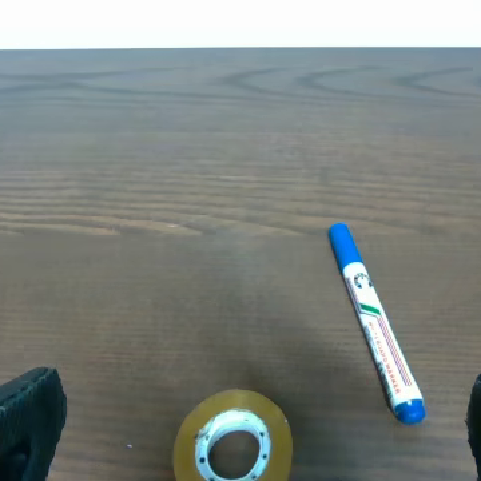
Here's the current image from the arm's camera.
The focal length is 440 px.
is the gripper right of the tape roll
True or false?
True.
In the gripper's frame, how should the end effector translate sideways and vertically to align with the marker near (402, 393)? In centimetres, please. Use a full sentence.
The sideways and vertical offset from the gripper's axis to the marker near (402, 393) is 7.3 centimeters to the right and 9.7 centimeters down.
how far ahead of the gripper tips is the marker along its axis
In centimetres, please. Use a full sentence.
The forward distance from the fingertips along the approach axis to the marker is 9.6 centimeters.
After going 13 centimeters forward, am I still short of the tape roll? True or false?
False.
